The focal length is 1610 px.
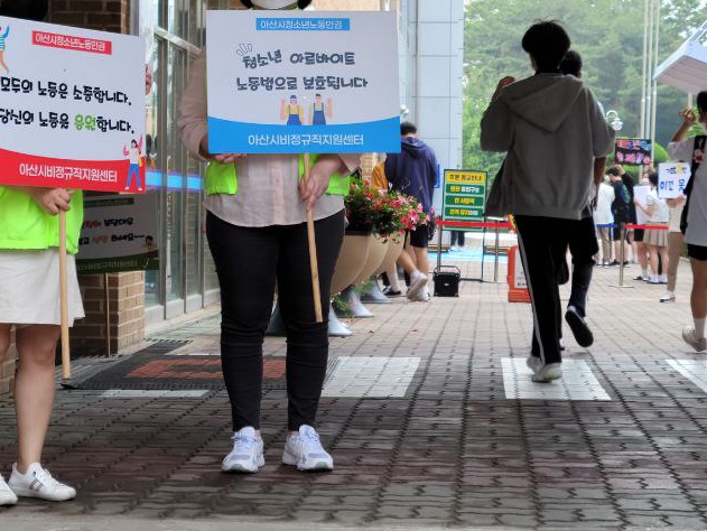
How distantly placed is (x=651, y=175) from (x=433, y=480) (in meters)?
22.7

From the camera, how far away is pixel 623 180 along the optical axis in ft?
99.5

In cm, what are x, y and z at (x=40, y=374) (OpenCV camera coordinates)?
(-111, 39, 570)

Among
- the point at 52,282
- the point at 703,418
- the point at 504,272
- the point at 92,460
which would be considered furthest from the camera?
the point at 504,272

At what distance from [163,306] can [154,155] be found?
1.37m

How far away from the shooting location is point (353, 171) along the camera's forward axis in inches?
245

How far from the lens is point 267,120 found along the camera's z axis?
605 centimetres

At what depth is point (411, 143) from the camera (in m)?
17.2

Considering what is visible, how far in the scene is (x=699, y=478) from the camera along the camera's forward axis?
6255 millimetres

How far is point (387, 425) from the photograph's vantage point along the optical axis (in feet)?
25.4

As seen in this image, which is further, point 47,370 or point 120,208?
point 120,208

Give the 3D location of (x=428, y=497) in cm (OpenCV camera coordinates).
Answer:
(27, 83, 581)

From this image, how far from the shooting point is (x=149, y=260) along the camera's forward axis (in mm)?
9282

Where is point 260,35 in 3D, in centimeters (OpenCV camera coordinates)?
(-36, -88, 611)

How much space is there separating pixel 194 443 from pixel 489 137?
324cm

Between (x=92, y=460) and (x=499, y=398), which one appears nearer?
(x=92, y=460)

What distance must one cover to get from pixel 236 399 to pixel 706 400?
349 centimetres

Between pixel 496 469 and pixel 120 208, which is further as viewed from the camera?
pixel 120 208

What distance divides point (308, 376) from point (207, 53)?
131cm

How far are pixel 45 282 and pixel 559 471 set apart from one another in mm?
2209

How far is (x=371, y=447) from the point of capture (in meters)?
7.02

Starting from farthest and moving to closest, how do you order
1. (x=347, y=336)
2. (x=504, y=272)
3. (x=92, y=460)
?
(x=504, y=272), (x=347, y=336), (x=92, y=460)

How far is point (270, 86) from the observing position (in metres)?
6.08
